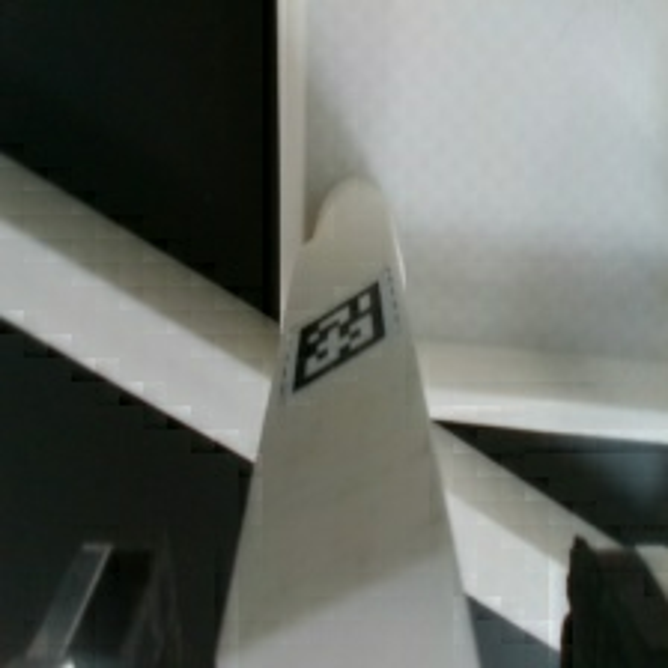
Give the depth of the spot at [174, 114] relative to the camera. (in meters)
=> About 0.18 meters.
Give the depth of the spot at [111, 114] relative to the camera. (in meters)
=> About 0.18 meters.
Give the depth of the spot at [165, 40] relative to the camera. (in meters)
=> About 0.17 meters.
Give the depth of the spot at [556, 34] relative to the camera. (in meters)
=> About 0.17 meters.
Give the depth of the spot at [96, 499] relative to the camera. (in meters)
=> About 0.21 meters.
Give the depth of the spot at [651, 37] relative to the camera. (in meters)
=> About 0.17 meters.
